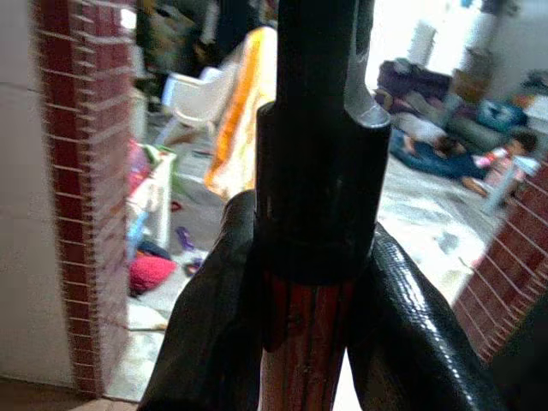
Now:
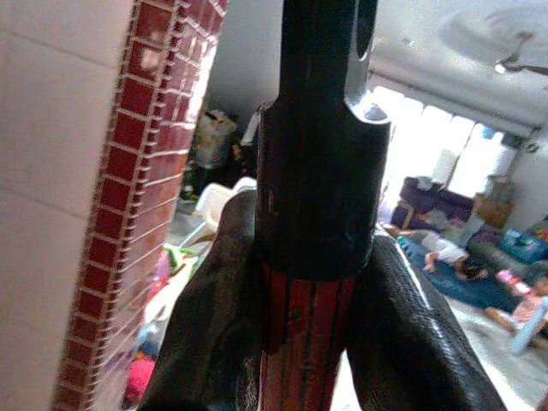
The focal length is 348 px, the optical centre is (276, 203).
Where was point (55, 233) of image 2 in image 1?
[7, 113]
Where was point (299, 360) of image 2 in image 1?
on the gripper
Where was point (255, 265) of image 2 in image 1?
on the gripper
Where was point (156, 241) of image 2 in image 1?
[121, 118]
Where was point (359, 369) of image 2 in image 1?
on the gripper
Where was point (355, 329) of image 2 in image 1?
on the gripper
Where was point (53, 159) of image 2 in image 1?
out of view
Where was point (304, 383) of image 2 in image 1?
on the gripper
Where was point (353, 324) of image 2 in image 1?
on the gripper
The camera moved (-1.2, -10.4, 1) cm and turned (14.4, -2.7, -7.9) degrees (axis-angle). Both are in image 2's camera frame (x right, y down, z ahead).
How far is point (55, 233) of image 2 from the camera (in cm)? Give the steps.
In image 1: (7, 113)
Lens distortion: small
Corrected for the turn = (7, 113) rotated by (-14.4, 2.7, 7.9) degrees = (51, 172)
Disparity in y = 172 - 233 = -61 px
Pixels from centre = 172 - 203 = -31 px
Depth = (focal length * move down - pixels from centre * move ahead) / disparity = (348 * (-10.4) - (-31) * 1) / (-61) = (-3619.2 - (-31)) / (-61) = -3588.2 / (-61) = 58.8 cm
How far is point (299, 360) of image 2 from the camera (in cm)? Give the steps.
In image 1: it moves with the camera, so can't triangulate
Estimated depth ~ 7.6 cm
